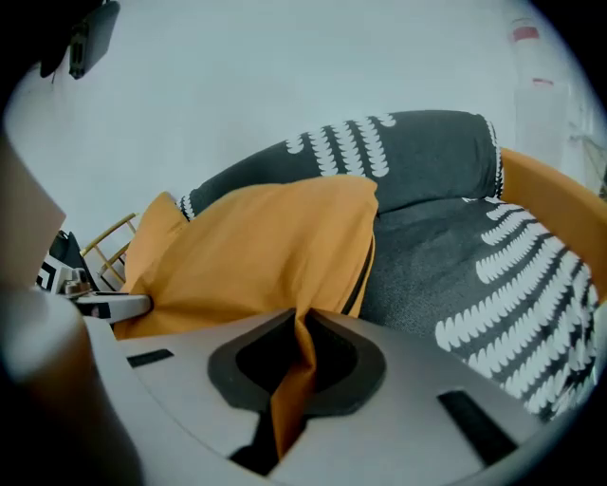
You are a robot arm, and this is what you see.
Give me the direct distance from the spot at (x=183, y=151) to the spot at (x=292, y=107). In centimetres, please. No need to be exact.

approximately 39 cm

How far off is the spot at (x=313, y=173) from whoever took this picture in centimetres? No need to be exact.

approximately 32 cm

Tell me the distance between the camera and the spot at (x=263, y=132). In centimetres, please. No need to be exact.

approximately 33 cm

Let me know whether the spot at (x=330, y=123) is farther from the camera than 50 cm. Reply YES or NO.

NO

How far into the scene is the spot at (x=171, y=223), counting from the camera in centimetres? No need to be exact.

approximately 36 cm

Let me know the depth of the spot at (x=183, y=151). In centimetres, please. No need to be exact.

approximately 36 cm

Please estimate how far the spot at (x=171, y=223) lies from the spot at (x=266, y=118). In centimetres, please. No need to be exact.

approximately 42 cm

